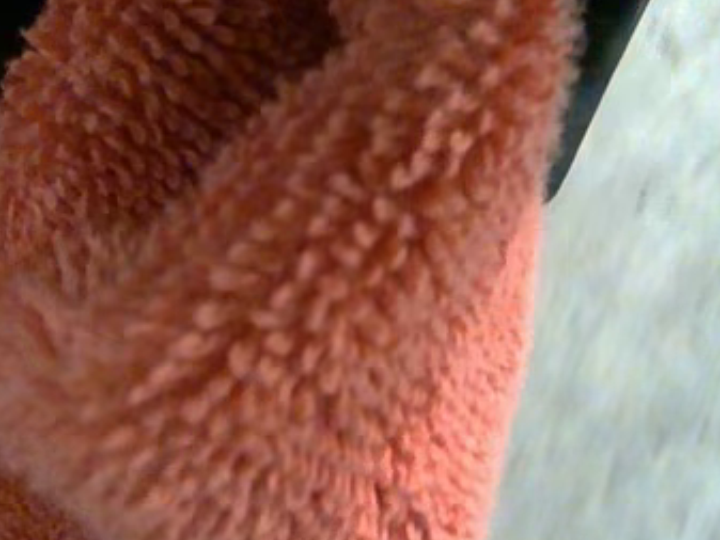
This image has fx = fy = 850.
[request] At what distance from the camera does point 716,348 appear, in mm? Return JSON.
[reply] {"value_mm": 587}
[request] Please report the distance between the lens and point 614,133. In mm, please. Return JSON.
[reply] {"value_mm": 613}
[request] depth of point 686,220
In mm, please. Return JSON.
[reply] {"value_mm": 612}
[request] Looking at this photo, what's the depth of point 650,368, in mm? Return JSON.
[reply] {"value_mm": 564}
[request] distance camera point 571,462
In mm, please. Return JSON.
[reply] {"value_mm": 525}
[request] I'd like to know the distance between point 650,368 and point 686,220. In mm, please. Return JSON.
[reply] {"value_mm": 116}
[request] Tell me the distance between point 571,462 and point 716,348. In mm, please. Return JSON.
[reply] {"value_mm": 139}
